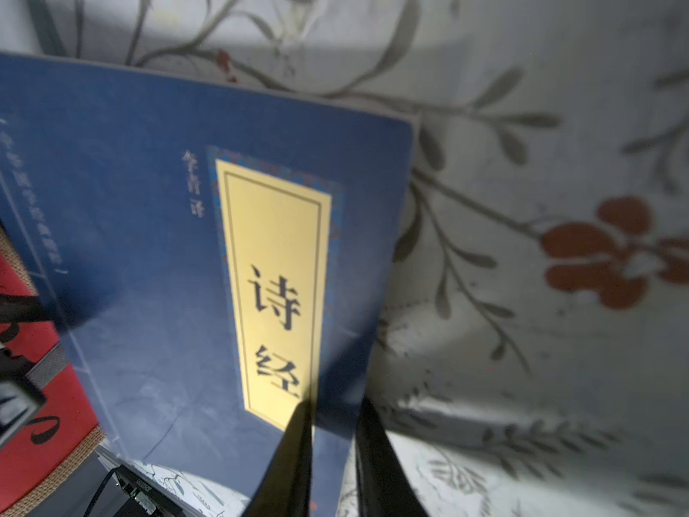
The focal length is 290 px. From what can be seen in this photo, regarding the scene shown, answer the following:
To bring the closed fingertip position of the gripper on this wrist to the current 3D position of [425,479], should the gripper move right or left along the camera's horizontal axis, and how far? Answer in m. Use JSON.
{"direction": "right", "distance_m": 0.029}

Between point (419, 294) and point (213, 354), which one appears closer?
point (419, 294)

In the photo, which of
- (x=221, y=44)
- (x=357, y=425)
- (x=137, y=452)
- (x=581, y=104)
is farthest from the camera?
(x=137, y=452)

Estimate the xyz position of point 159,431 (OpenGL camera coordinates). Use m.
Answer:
(-0.090, -0.078, -0.140)

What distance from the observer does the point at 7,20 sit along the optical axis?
0.312 ft

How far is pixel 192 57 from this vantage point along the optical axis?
70 mm

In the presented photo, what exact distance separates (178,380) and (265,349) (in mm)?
52

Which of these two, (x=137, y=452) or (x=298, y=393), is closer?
(x=298, y=393)

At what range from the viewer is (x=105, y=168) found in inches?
2.87

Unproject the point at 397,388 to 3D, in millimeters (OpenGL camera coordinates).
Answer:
(16, -36, -88)

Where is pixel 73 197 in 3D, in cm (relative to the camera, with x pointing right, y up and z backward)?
(-7.7, 1.6, -8.0)

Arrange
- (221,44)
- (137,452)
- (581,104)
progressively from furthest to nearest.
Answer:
(137,452) → (221,44) → (581,104)

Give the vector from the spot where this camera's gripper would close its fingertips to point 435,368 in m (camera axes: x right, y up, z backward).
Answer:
(0.026, 0.022, 0.018)

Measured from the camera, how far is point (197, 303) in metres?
0.087

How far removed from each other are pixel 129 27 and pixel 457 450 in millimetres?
143

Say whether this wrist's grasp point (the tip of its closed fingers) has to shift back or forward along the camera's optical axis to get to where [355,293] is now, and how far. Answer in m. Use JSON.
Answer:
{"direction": "back", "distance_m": 0.031}

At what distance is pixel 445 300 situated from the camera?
6.8 centimetres

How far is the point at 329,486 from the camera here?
108mm

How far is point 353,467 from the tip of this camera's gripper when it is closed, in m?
0.028

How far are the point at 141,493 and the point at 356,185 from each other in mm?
570

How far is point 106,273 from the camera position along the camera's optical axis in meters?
0.093

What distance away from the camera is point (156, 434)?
0.142 m

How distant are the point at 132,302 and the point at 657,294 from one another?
5.23 inches

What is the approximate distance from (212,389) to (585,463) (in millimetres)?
111

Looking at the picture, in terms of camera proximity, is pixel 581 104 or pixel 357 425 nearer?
pixel 581 104

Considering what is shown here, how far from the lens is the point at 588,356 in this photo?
5.9 centimetres

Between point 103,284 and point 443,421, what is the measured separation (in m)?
0.117
